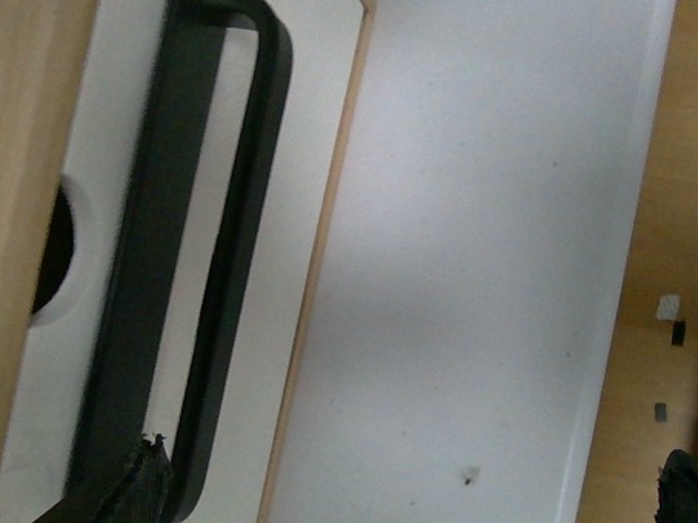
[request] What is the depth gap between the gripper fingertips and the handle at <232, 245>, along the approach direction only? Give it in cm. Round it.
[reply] 9 cm.
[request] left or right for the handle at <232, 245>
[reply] Left.
